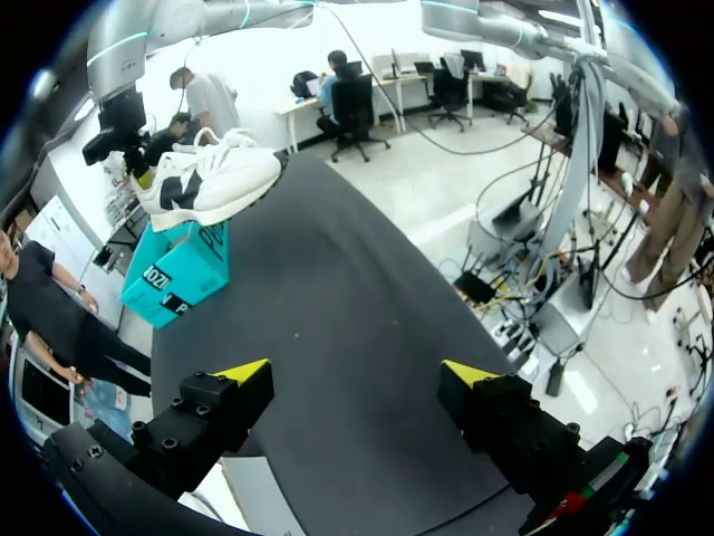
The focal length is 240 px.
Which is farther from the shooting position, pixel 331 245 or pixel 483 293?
pixel 483 293

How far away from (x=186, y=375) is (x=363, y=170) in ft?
7.485

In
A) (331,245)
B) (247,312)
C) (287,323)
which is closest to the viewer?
(287,323)

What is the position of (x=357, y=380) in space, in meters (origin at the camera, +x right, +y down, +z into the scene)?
(0.000, 0.154, 0.318)

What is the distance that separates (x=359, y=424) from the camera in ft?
0.905

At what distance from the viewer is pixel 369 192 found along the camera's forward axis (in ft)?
6.397

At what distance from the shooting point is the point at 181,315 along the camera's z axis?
1.562ft

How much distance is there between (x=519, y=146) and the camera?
211.8 cm

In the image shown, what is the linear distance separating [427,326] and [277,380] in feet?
0.835

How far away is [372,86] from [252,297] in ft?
7.681

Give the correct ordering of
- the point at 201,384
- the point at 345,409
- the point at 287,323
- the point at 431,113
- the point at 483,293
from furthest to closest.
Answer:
the point at 431,113, the point at 483,293, the point at 287,323, the point at 345,409, the point at 201,384

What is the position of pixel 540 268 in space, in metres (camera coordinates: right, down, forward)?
(0.812, -0.024, 0.815)

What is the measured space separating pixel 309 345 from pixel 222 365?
0.613 ft

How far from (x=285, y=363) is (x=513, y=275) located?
1.120 metres

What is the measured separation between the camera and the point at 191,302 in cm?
47.1

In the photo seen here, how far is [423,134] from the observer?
2.388 m

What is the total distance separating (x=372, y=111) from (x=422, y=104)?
5.753 feet

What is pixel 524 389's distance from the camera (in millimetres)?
66

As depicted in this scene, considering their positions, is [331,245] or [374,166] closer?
[331,245]

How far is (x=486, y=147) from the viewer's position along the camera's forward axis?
2.151 m

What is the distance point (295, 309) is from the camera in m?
0.417

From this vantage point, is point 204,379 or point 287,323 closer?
point 204,379

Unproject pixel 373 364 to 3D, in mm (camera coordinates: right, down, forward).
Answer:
(23, 133, 327)
